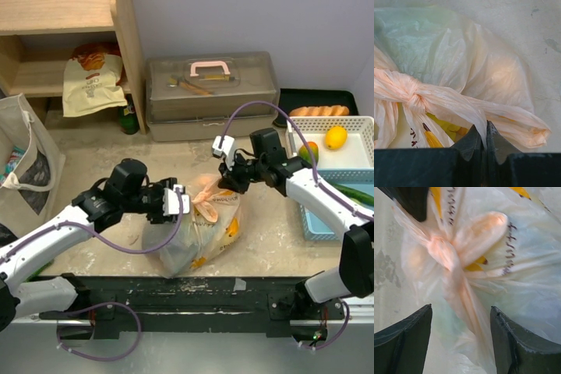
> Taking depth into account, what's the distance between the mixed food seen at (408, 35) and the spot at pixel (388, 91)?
9.5 centimeters.
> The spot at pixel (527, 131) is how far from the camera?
15.7 centimeters.
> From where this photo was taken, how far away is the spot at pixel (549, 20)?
27.1 centimeters.
